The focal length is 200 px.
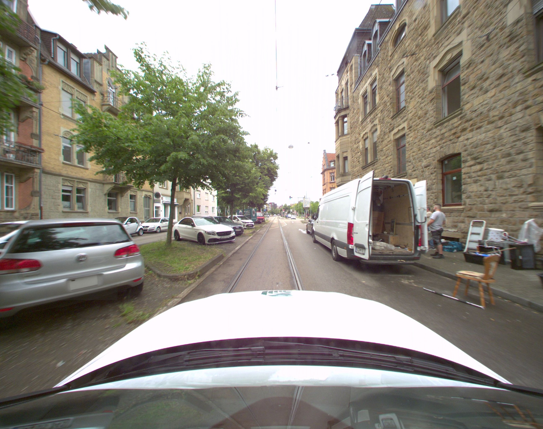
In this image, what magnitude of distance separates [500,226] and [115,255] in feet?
31.6

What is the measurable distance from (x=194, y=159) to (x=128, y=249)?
12.0ft

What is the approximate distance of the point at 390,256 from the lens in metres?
5.28

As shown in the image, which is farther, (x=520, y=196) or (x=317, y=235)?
(x=317, y=235)

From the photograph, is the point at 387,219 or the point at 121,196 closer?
the point at 387,219

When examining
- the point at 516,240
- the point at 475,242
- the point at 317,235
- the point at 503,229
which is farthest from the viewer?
the point at 317,235

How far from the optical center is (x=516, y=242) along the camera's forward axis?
17.0 ft

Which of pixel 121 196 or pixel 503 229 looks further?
pixel 121 196

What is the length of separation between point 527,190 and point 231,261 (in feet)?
27.7

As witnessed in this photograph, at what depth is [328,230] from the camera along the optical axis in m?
7.57

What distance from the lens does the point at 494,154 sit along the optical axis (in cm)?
617

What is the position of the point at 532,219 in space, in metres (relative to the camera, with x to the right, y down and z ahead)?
(6.64, 0.16, 5.26)

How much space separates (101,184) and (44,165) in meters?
4.37

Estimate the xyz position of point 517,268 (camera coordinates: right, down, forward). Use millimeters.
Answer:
(5886, 1316, 4931)

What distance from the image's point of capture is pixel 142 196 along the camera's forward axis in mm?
22919

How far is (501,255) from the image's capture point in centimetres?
533

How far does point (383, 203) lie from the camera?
717 cm

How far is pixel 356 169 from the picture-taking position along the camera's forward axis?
17.2 metres

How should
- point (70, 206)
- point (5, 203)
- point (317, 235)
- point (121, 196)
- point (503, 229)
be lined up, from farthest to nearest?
point (121, 196) → point (70, 206) → point (5, 203) → point (317, 235) → point (503, 229)

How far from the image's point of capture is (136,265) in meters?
3.48

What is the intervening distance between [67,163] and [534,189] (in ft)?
78.1

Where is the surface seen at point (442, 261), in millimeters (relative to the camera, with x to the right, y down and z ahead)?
(5063, 1439, 6160)

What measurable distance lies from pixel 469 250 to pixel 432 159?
3.86m
